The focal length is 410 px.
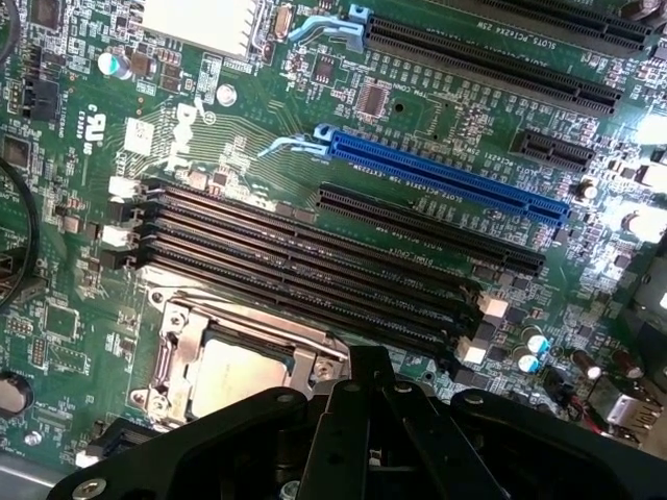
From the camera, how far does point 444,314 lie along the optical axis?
0.17 metres

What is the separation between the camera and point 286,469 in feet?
0.33

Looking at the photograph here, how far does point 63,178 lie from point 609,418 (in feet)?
0.80

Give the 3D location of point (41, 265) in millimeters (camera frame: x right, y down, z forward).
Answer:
(-135, 5, 187)

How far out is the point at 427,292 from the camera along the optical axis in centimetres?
16.8

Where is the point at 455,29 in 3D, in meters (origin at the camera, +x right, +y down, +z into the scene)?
(0.044, -0.080, 0.144)

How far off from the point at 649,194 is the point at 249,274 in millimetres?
158

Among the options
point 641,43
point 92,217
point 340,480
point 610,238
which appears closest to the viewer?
point 340,480

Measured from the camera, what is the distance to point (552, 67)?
5.65 inches

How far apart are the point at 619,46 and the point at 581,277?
83 mm

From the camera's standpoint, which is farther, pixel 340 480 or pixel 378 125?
pixel 378 125

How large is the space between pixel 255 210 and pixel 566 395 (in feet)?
0.47

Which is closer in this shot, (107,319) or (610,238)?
(610,238)

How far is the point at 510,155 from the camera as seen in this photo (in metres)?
0.15

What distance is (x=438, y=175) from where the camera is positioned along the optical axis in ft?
0.49

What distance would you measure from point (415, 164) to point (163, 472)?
11.9cm

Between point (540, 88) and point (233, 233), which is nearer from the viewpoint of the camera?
point (540, 88)

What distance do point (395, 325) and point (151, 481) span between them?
0.386ft

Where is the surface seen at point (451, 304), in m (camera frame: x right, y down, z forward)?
(0.048, 0.020, 0.165)

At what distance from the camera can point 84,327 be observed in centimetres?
19.3

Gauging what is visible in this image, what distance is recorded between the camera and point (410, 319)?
171mm

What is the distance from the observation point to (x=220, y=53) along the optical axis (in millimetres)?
153

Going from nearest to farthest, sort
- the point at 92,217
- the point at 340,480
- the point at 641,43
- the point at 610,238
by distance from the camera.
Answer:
the point at 340,480 → the point at 641,43 → the point at 610,238 → the point at 92,217
